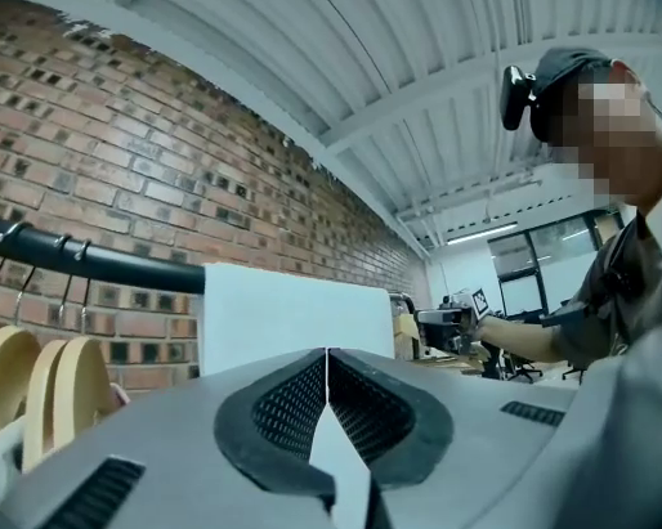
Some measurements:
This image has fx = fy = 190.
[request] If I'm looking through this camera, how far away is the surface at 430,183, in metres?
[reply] Roughly 2.18 m.
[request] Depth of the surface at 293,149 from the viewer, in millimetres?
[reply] Roughly 979 mm.
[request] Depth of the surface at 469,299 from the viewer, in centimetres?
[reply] Roughly 38 cm.
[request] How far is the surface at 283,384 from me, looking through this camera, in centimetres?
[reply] Roughly 7 cm.
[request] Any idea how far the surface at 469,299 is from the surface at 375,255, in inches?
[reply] Roughly 50 in.
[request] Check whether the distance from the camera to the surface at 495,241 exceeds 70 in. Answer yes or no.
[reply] Yes.
